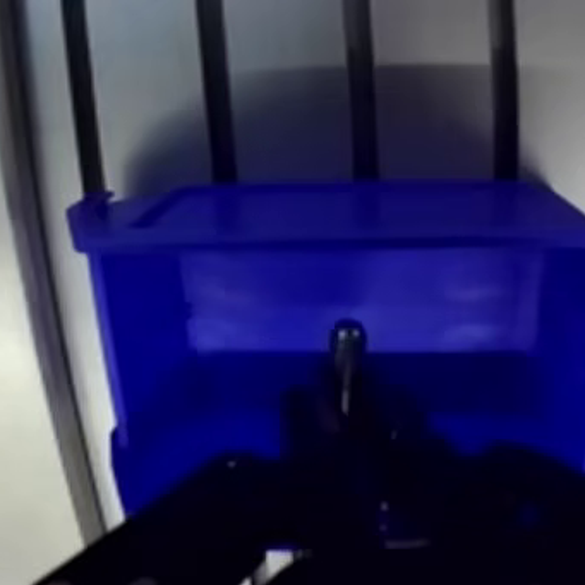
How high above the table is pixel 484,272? about 0 mm
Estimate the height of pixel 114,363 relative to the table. about 26 mm
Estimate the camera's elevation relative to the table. about 222 mm
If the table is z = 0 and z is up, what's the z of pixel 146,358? about 15 mm
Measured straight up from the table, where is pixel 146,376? about 17 mm
